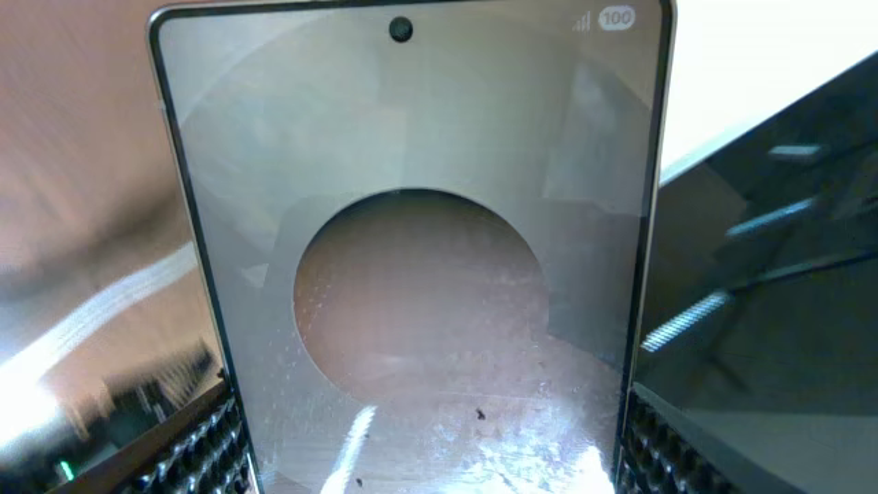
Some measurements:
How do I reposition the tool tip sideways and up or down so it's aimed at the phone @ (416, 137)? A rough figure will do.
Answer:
That's 0.00 m left and 0.06 m up.
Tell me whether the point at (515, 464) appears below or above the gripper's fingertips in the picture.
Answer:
In the picture, the point at (515, 464) is below the gripper's fingertips.
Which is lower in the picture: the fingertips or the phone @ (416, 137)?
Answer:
In the picture, the fingertips appear lower than the phone @ (416, 137).
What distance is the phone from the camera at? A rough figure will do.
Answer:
It's 0.07 m away.
